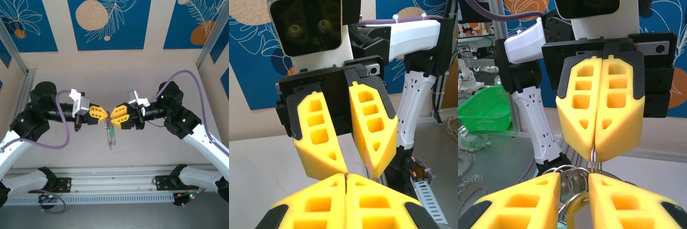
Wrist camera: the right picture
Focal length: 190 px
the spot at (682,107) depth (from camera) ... 0.682 meters.
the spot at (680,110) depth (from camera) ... 0.689 meters.
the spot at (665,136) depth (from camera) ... 0.757 meters.
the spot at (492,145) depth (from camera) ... 0.776 meters.
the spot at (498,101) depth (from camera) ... 1.132 meters.
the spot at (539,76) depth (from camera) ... 0.470 meters.
